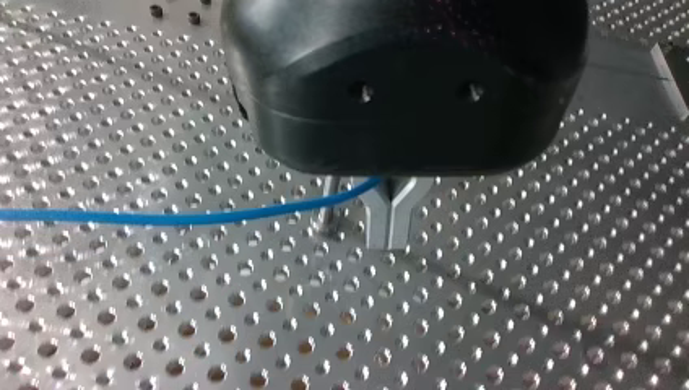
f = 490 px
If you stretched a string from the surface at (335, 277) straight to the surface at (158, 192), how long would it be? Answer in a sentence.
The surface at (158, 192) lies at a distance from the surface at (335, 277) of about 11.5 cm.

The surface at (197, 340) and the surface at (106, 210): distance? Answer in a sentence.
The real-world distance between the surface at (197, 340) and the surface at (106, 210) is approximately 9.3 cm.

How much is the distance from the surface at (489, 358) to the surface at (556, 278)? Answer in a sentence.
The estimated distance from the surface at (556, 278) to the surface at (489, 358) is 7.2 cm.

